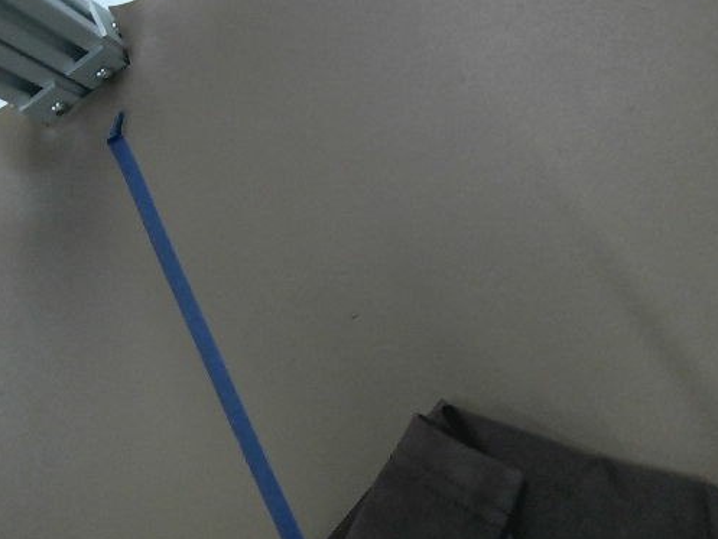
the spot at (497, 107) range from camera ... 30.3 centimeters
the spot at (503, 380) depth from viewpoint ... 28.7 centimeters
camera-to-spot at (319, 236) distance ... 32.3 centimeters
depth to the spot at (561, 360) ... 28.0 centimeters
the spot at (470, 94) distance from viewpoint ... 30.8 centimeters
